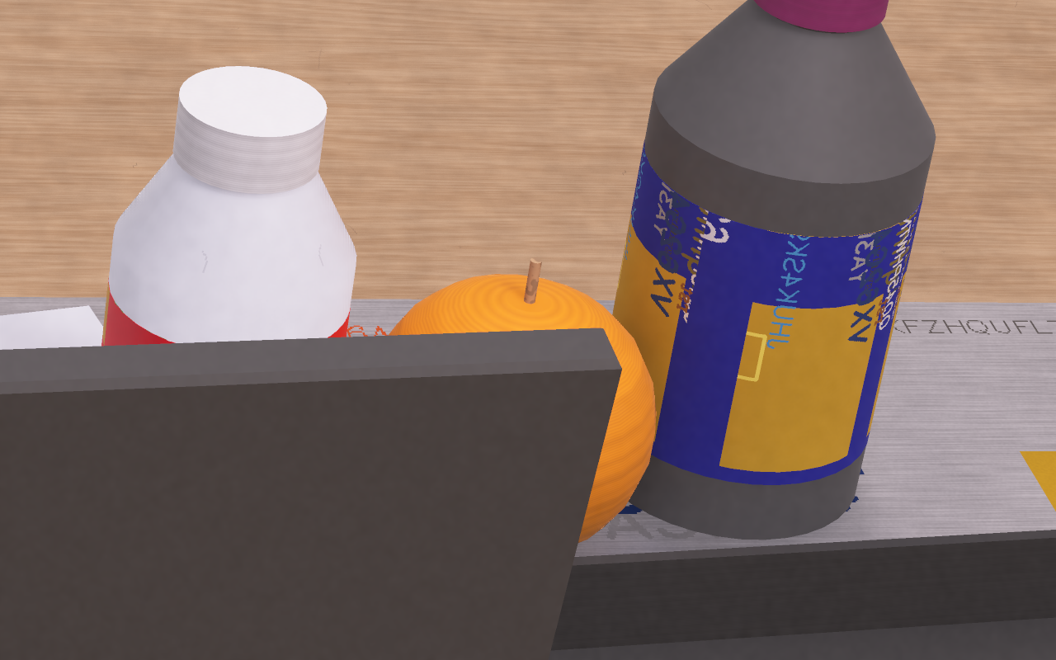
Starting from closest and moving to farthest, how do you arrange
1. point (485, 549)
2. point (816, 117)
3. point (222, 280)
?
point (485, 549) → point (222, 280) → point (816, 117)

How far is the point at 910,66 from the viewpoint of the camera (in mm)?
3218

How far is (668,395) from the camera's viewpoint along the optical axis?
845 millimetres

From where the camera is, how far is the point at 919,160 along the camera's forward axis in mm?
825

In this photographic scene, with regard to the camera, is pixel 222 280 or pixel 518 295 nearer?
pixel 222 280

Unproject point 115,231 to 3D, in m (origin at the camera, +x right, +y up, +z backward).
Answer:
(-0.085, 0.020, -0.780)

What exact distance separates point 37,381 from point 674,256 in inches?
15.53

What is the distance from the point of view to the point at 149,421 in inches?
17.95

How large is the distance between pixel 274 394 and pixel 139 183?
2.410 m

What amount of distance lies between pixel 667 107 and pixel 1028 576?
0.130m

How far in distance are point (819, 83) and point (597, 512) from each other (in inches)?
4.08

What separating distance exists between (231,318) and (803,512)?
0.529 feet

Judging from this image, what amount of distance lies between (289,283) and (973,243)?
223.3 cm

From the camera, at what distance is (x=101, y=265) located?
274.1 cm

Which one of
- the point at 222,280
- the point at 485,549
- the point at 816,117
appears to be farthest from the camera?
the point at 816,117

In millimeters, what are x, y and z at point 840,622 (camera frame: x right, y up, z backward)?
(68, -64, -825)

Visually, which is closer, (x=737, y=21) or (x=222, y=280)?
(x=222, y=280)

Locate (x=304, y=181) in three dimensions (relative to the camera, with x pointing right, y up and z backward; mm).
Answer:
(-45, 30, -766)

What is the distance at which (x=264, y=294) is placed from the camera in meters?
0.763

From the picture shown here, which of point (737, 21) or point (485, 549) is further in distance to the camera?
point (737, 21)

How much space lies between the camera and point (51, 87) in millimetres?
2961

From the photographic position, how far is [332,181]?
2899 mm

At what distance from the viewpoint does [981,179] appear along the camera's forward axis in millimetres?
3058
